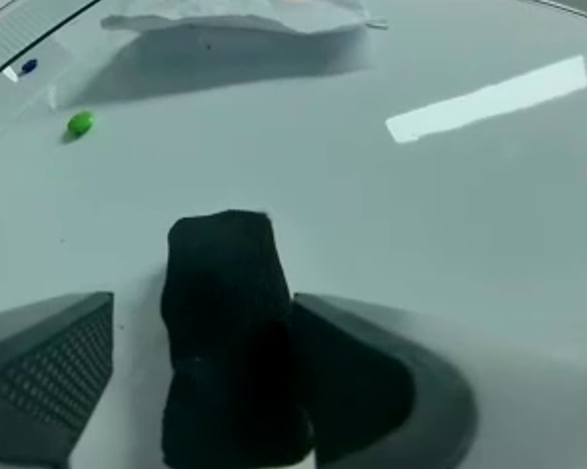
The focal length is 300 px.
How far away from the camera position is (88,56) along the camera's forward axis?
247mm

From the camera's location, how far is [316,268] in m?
0.14

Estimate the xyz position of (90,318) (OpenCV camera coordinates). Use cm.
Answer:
(-5.8, 2.9, 7.8)

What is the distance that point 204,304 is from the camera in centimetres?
11.2

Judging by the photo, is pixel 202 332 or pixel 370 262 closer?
pixel 202 332

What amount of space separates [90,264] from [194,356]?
0.283 ft

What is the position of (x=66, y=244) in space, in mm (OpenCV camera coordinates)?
(-130, 13, 147)

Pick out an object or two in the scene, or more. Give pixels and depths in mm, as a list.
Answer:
- eraser (232, 330): 111 mm

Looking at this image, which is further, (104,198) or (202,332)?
(104,198)

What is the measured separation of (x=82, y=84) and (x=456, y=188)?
1.054 feet

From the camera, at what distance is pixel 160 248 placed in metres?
0.15

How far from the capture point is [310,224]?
15.5 cm

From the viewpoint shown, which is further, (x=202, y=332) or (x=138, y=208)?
(x=138, y=208)

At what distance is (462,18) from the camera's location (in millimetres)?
242

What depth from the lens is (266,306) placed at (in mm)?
117

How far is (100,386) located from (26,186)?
175 mm

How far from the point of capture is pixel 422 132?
0.18 meters

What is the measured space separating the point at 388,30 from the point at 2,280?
0.35 meters
